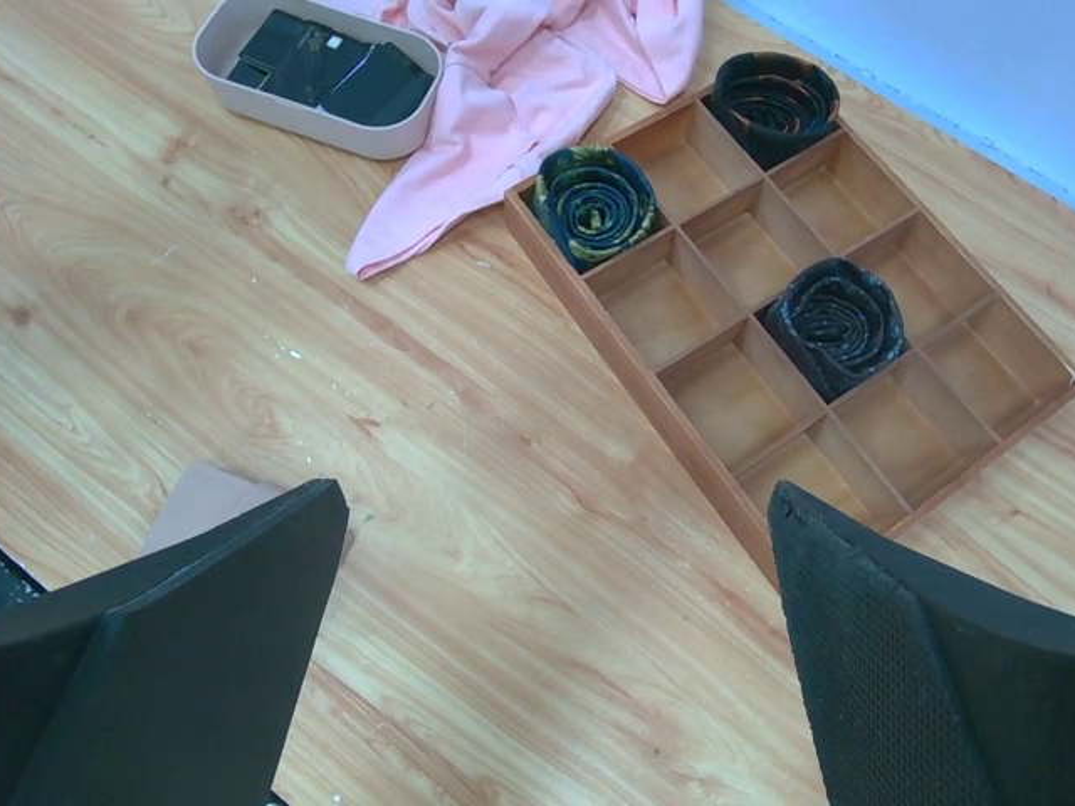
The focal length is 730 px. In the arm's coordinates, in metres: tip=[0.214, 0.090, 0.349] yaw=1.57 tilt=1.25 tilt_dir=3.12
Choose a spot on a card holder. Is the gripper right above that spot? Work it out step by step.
Card holder: pixel (209, 501)
Where the gripper would land: (527, 625)
Offset right in the picture ≈ -0.208 m
Offset up in the picture ≈ 0.073 m
Picture right, in the arm's axes = (cos(yaw), sin(yaw)) = (cos(1.57), sin(1.57)) = (0.001, 1.000)
Picture up, in the arm's axes = (-sin(yaw), cos(yaw)) = (-1.000, 0.001)
Move = offset right * picture right + offset up * picture up = -0.208 * (0.001, 1.000) + 0.073 * (-1.000, 0.001) = (-0.073, -0.208) m
Goal = tip + move = (0.214, 0.090) + (-0.073, -0.208) = (0.141, -0.118) m
Length of the move = sqrt((-0.073)^2 + (-0.208)^2) = 0.220 m
Lined up (within 0.02 m)? 0.220 >= 0.02, so no
